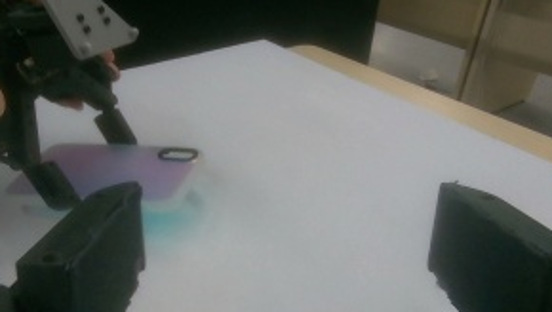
The camera sees point (545, 120) at a depth of 199.6 centimeters.
The camera sees point (225, 4) at a depth of 139.1 centimeters.
The camera sees point (92, 305) at a depth of 6.6 centimeters.
